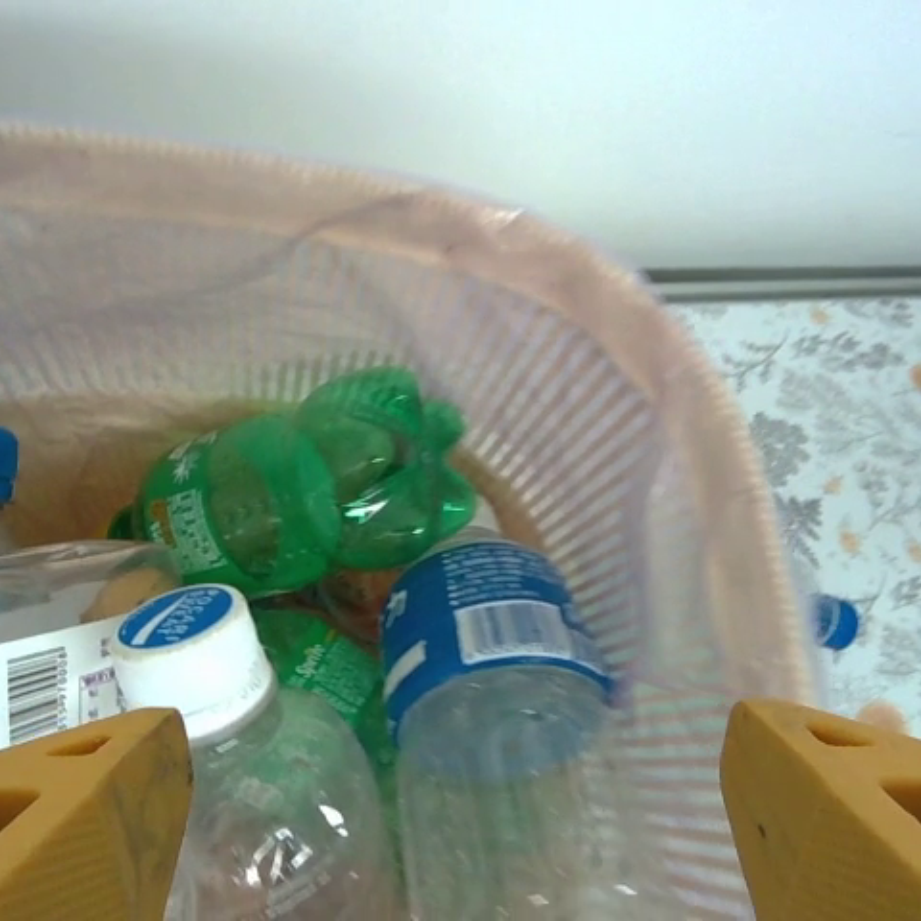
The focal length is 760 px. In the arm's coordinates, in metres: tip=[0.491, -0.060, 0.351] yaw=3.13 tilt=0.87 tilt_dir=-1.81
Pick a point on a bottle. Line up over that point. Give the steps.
Bottle: at (284, 835)
Going straight down, the gripper lands at: (357, 762)
Error right in the picture ≈ -0.017 m
Error up in the picture ≈ -0.015 m
Picture right, in the arm's axes = (cos(yaw), sin(yaw)) = (cos(3.13), sin(3.13)) = (-1.000, 0.012)
Picture up, in the arm's axes = (-sin(yaw), cos(yaw)) = (-0.012, -1.000)
Move = error right × picture right + error up × picture up = -0.017 × (-1.000, 0.012) + (-0.015) × (-0.012, -1.000) = (0.017, 0.015) m
Target = tip + move = (0.491, -0.060) + (0.017, 0.015) = (0.508, -0.045) m
Length of the move = √(0.017² + 0.015²) = 0.023 m
Lined up already (within 0.02 m)? 0.023 ≥ 0.02, so no
